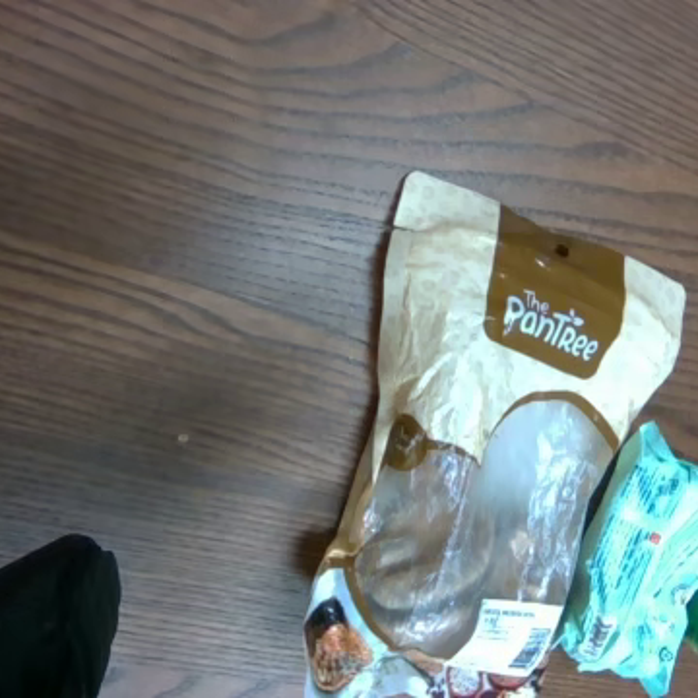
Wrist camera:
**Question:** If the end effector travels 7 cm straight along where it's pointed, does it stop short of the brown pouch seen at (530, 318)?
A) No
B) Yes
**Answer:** B

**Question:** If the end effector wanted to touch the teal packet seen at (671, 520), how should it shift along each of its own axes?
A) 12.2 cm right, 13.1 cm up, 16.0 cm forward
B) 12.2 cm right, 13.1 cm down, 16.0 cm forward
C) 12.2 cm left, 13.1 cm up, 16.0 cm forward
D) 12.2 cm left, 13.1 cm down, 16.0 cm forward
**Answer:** B

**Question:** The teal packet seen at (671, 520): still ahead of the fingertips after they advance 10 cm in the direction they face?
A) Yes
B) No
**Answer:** A

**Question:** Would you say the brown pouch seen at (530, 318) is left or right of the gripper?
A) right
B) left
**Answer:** A

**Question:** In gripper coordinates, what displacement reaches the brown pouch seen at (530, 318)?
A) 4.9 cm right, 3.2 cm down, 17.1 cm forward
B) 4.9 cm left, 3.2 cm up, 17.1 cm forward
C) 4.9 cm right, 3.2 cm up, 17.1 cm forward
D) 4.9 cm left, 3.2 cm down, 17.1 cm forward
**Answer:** A

